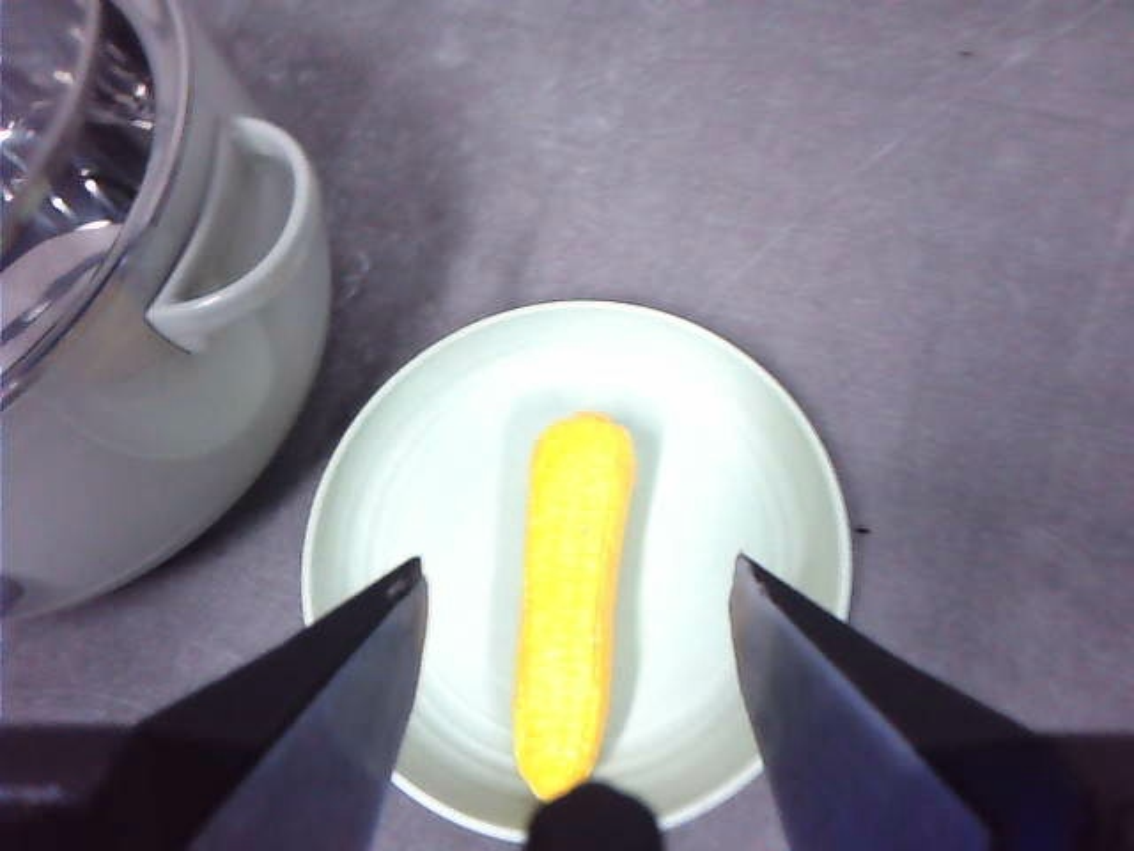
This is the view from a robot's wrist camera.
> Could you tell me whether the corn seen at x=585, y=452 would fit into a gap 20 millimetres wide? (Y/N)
N
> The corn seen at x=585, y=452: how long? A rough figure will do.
I'd guess 129 millimetres.
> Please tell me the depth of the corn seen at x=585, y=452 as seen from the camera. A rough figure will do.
Close to 288 millimetres.
